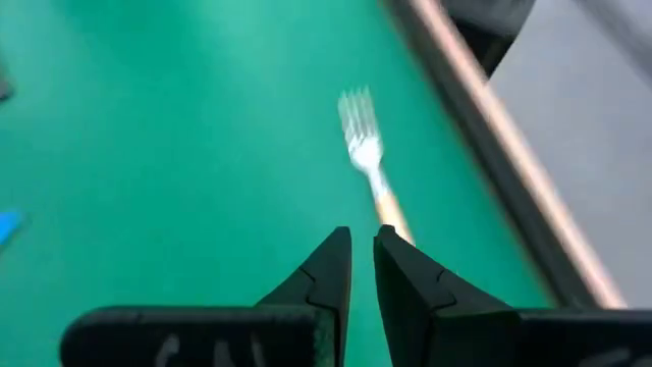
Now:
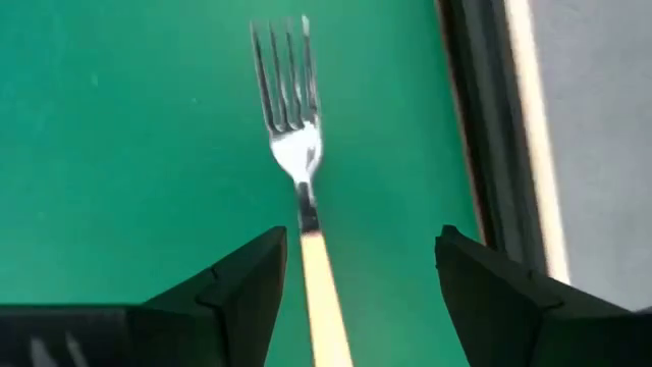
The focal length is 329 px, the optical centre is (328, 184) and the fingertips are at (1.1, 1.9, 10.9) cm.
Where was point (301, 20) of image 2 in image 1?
[364, 91]
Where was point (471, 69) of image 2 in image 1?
[464, 118]
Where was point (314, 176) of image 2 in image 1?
[380, 164]
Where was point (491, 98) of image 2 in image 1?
[479, 132]
